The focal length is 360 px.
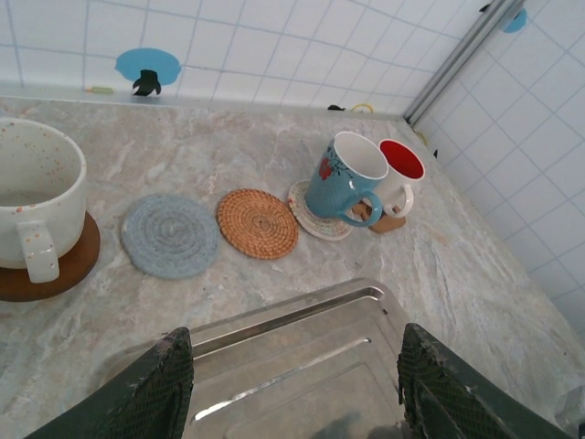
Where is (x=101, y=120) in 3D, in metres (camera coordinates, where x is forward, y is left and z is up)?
(0.452, 0.242, 0.128)

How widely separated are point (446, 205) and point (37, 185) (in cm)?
64.1

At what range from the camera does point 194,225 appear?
40.8 centimetres

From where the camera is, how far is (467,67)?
2.577 ft

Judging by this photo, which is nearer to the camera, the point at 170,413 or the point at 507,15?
the point at 170,413

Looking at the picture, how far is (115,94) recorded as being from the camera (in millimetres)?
519

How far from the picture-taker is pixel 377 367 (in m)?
0.40

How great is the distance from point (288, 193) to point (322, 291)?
152 mm

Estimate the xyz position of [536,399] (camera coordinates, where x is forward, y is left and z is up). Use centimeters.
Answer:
(47.7, -32.9, -23.9)

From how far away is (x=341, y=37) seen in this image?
622mm

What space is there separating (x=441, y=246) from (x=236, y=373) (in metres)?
0.41

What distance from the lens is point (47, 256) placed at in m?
0.24

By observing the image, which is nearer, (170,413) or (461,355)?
(170,413)

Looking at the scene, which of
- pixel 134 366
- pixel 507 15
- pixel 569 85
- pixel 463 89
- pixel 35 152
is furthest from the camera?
pixel 463 89

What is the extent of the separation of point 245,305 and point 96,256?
15.3 cm

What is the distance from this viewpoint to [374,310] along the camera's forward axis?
0.45m

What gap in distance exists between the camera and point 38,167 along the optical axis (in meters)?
0.31

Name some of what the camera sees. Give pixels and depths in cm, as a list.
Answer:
- speckled cup (33, 197): 33.5 cm
- blue mug (343, 178): 43.4 cm
- red-lined mug (398, 174): 50.6 cm
